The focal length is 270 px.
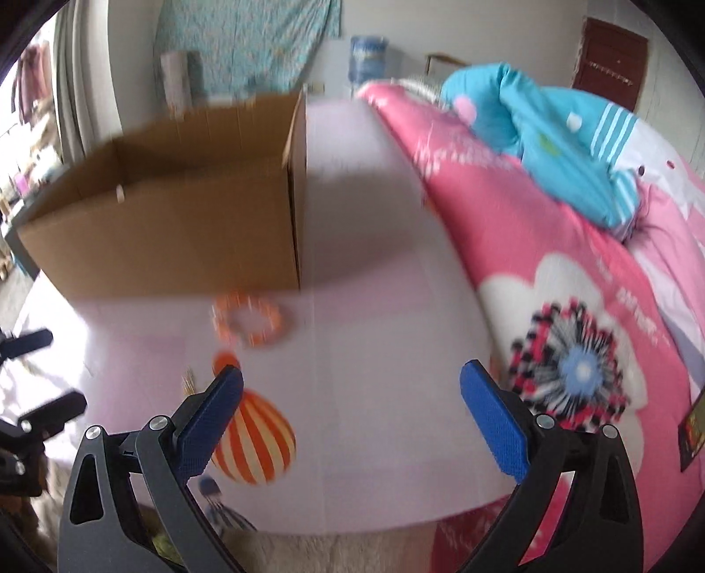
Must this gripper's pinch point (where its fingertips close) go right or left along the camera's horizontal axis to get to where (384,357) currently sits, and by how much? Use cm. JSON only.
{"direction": "right", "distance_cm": 2.4}

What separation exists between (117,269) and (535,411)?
34.3cm

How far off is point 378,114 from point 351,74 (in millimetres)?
1404

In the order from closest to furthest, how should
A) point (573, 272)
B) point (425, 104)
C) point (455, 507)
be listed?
point (455, 507) < point (573, 272) < point (425, 104)

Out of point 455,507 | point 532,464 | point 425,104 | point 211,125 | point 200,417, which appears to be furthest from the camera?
point 425,104

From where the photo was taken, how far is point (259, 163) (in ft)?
1.044

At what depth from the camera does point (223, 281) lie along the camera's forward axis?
0.188 m

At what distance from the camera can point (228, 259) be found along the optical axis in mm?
170

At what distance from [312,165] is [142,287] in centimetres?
27.5

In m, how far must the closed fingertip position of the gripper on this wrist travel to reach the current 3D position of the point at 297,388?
0.058

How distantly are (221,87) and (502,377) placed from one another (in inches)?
86.29

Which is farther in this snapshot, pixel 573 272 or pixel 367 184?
pixel 367 184

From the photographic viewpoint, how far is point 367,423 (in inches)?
6.12

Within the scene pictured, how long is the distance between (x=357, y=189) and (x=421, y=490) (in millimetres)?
300

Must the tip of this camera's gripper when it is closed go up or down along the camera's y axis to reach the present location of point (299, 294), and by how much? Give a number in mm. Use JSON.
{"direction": "up", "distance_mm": 34}

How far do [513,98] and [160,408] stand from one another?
60.3cm

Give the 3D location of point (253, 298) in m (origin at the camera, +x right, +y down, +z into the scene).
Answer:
(-0.075, 0.006, 0.203)

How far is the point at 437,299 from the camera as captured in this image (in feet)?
0.697

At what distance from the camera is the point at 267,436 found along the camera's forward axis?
14.6 centimetres

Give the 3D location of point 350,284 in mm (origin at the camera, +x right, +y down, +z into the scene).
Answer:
(1, -6, 220)

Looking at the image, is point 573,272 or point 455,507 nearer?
point 455,507

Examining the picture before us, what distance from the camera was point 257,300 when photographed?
0.202m

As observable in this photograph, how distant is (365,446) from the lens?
146 millimetres

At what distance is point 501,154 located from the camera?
0.405m

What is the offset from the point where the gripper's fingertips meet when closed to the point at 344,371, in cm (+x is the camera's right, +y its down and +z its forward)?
(-0.4, 1.7, 4.7)

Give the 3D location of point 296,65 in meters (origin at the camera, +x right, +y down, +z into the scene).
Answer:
(-0.363, -1.562, 1.360)
